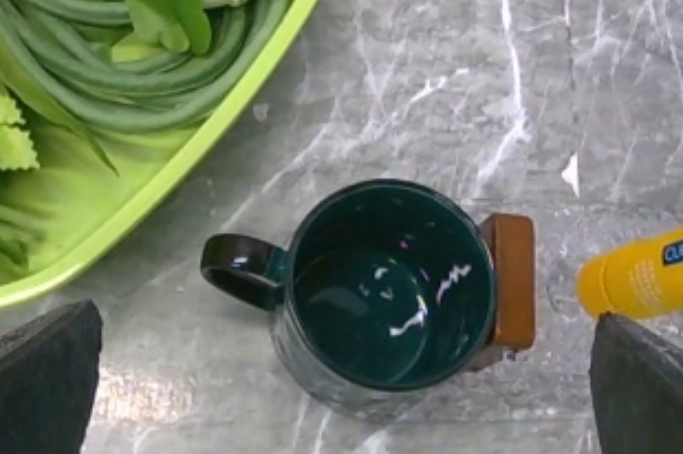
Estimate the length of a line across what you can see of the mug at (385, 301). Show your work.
Actual size ≈ 9.1 cm
Endpoints: (344, 188), (421, 397)
Size in the image = √((421 - 344)² + (397 - 188)²) = 223 px
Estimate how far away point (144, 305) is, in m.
0.413
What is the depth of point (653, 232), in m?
0.489
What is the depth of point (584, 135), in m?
0.499
